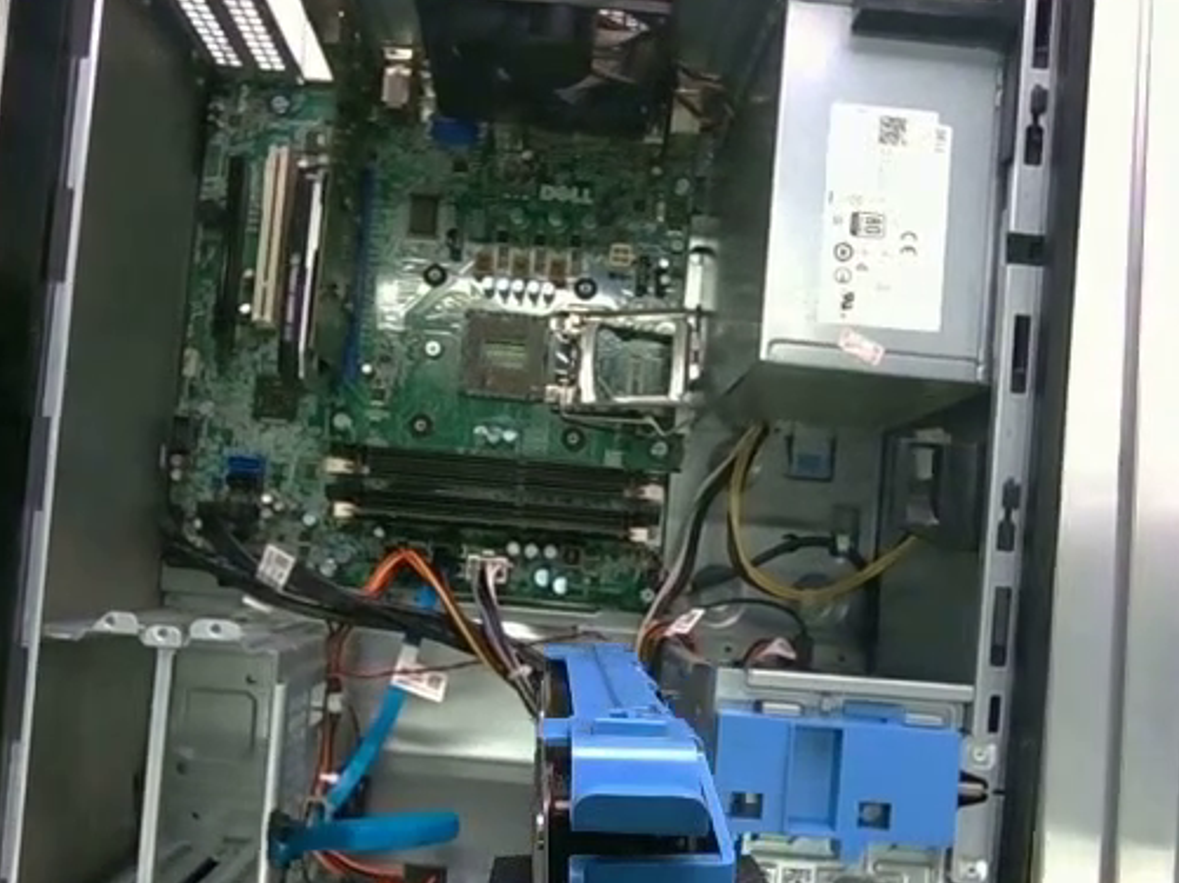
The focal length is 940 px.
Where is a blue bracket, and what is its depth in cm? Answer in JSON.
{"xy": [857, 778], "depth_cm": 30.4}
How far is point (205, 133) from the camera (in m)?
0.458
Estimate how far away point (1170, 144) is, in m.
0.490
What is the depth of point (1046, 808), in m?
0.481
